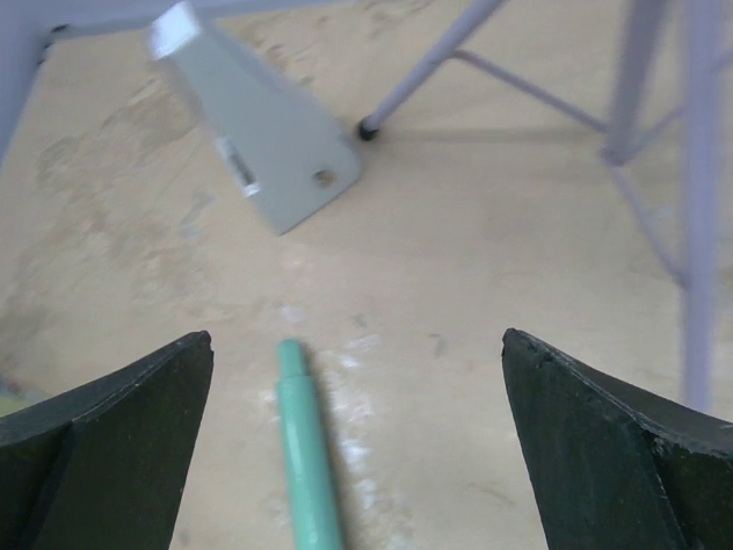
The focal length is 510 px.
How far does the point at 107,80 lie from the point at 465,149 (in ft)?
1.617

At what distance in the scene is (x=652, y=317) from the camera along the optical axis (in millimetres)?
358

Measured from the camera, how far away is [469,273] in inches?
16.19

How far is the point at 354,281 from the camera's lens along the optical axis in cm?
44.3

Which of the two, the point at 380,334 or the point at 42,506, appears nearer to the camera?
the point at 42,506

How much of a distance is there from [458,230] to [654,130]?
0.170 m

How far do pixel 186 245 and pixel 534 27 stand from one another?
1.304ft

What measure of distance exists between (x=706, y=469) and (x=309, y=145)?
1.278 feet

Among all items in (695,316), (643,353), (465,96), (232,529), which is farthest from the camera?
(465,96)

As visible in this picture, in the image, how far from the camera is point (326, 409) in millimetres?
415

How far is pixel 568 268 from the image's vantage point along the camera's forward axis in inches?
15.23

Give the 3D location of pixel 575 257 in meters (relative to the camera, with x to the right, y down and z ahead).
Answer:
(0.160, -0.014, 0.388)

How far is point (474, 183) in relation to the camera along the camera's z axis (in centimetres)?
43.4

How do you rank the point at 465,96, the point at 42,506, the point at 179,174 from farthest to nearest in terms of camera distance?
1. the point at 179,174
2. the point at 465,96
3. the point at 42,506

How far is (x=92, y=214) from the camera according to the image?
580 millimetres

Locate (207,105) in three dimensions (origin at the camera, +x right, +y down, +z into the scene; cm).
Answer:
(-11.3, -12.0, 35.5)

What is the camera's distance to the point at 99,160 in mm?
606

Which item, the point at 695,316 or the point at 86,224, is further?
the point at 86,224

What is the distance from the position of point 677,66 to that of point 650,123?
0.182ft

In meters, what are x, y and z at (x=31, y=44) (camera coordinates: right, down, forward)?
(-0.509, -0.350, 0.753)

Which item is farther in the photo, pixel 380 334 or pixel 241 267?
pixel 241 267

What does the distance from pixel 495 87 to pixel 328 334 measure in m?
0.268

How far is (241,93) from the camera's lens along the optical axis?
357mm
